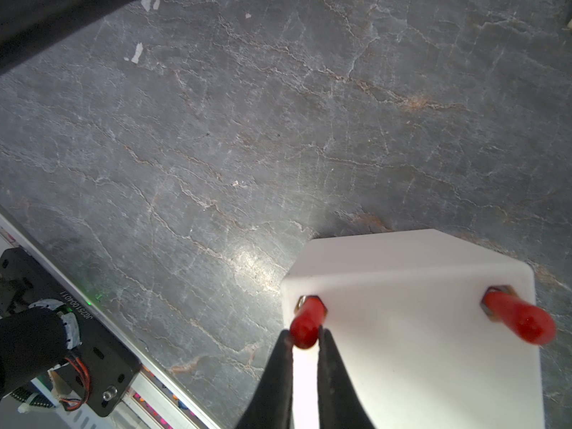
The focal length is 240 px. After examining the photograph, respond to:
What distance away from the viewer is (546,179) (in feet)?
0.57

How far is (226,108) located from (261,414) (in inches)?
8.86

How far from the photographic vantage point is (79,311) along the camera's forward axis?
0.28 m

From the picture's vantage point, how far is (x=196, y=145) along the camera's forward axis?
241 mm

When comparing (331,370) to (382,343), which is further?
(382,343)

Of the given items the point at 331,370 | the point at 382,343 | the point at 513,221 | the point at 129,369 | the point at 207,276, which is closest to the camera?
the point at 331,370

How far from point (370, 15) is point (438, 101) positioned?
90mm

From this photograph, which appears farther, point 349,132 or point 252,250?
point 252,250

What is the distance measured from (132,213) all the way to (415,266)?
26.9 cm

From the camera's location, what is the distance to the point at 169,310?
0.26 m

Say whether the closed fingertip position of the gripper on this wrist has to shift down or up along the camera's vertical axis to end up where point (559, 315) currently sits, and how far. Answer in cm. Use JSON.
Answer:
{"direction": "down", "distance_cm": 2.7}

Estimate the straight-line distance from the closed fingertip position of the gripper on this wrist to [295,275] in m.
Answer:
0.03

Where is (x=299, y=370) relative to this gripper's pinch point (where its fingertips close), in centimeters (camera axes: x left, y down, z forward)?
(0.0, 2.1, 2.1)

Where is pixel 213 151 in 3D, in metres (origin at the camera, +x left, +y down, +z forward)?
(0.069, -0.057, 0.237)

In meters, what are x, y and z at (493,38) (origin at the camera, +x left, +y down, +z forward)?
(-0.166, -0.131, 0.177)

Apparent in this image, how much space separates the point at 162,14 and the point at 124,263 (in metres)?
0.24

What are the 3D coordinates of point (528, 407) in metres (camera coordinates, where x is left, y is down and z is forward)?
(-0.100, 0.074, 0.094)

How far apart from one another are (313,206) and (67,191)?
271 mm

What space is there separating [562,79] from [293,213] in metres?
0.23

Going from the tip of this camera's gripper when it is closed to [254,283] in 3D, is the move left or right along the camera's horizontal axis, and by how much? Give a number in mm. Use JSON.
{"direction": "left", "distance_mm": 37}

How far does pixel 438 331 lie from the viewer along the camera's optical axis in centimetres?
10.0

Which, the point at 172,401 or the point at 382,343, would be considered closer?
the point at 382,343

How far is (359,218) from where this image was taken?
21.0 cm

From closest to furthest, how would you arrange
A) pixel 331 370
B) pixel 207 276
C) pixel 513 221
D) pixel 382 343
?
pixel 331 370 → pixel 382 343 → pixel 513 221 → pixel 207 276

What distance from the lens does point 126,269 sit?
0.883ft

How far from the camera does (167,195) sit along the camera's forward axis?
0.25 meters

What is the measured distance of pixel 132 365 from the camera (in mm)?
269
